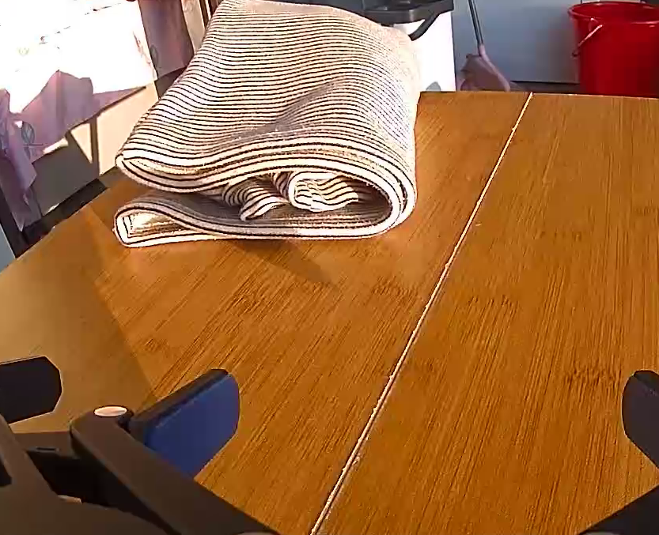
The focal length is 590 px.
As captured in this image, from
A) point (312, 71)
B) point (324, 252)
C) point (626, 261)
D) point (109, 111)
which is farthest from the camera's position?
point (109, 111)

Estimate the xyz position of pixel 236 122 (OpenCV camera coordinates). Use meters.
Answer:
(-0.048, -0.071, 0.284)

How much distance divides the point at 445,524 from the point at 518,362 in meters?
0.065

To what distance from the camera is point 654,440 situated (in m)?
0.094

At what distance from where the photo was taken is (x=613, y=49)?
57.54 inches

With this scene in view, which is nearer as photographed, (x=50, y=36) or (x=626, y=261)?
(x=626, y=261)

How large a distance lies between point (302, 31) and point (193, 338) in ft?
0.651

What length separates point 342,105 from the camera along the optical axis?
27.1 cm

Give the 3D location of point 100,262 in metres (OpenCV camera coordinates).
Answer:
(-0.121, -0.001, 0.293)

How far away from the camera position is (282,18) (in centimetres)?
34.1

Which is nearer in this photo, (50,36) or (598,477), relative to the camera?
(598,477)

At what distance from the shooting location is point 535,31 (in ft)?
5.976

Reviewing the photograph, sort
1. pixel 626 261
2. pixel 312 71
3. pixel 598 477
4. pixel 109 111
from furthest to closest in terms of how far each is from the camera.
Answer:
pixel 109 111
pixel 312 71
pixel 626 261
pixel 598 477

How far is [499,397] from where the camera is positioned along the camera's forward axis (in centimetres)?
17.2

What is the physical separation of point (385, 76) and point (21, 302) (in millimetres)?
226

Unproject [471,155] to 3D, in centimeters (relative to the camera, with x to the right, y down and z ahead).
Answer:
(8.0, -6.4, 32.3)

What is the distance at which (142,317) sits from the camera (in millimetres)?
245

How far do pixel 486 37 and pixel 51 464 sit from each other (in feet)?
6.866

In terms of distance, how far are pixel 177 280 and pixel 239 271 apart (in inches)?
1.20

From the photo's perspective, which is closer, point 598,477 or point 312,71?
point 598,477

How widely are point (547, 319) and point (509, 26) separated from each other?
1.938 m

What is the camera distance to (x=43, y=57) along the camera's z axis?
1368 mm

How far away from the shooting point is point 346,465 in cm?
16.3
